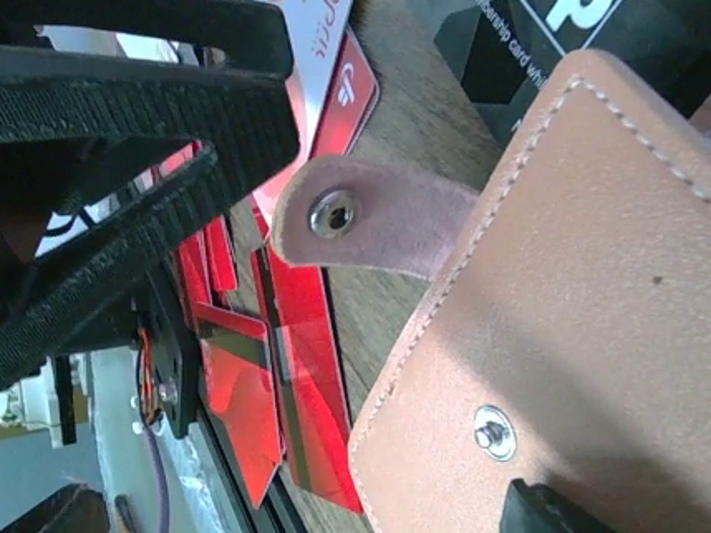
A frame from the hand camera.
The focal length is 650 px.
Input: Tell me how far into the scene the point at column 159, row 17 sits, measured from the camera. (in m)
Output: about 0.131 m
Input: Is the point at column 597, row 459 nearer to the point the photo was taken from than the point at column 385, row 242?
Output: yes
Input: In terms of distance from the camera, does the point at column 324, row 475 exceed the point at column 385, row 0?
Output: yes
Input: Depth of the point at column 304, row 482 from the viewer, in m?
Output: about 0.220 m
